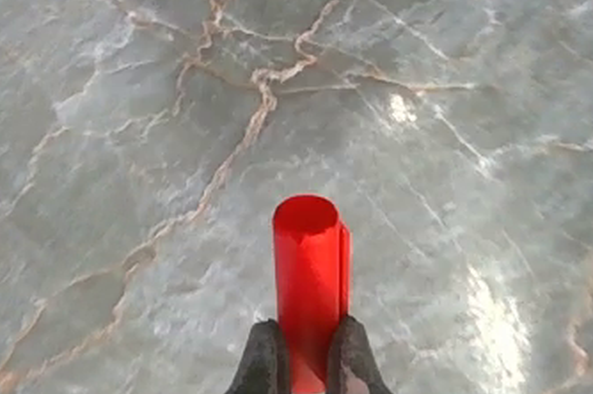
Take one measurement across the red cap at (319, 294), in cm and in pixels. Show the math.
Actual size ≈ 1.2 cm
Edges: (278, 297), (349, 292)
Size in the image = sqrt((349 - 278)^2 + (297 - 292)^2) = 71 px
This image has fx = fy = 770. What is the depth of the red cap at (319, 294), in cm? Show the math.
Depth = focal length * actual size / size in the image = 770 * 1.2 / 71 = 13.0 cm
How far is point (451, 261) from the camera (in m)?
0.194
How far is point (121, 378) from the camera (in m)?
0.221
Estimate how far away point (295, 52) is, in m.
0.161
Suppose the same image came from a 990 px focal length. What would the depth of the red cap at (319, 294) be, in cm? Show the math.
Depth = focal length * actual size / size in the image = 990 * 1.2 / 71 = 16.7 cm
